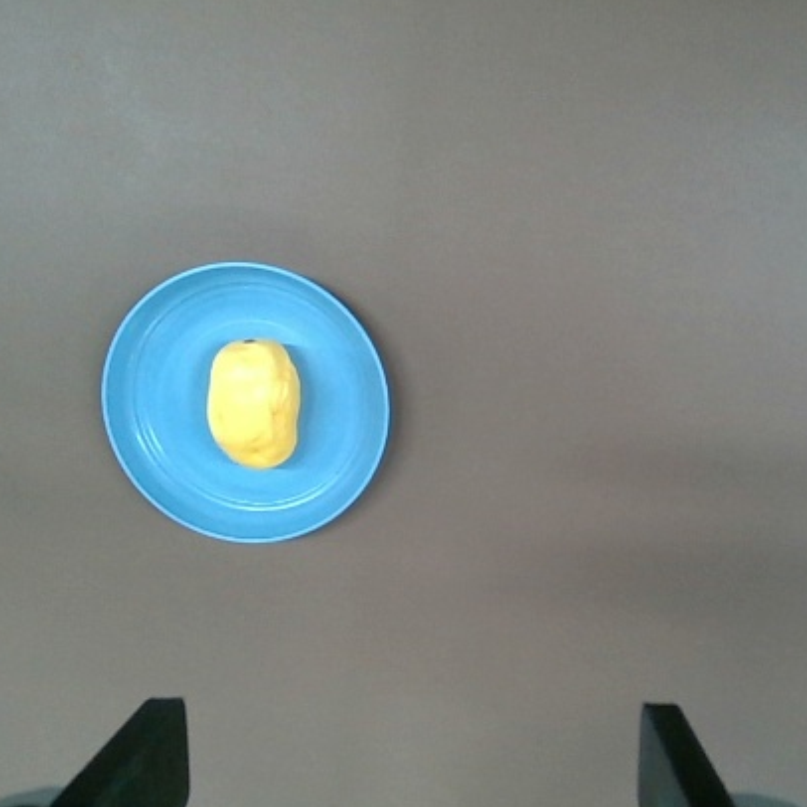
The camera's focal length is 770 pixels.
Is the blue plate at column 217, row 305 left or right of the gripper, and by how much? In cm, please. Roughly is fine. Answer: left: 16
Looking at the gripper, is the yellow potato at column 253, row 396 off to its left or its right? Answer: left
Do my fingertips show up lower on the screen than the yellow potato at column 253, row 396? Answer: yes
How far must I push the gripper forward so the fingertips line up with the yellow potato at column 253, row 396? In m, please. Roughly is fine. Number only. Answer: 0.35
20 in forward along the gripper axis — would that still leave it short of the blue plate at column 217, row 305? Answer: no
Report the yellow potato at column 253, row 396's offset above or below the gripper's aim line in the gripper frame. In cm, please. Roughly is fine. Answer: up: 5
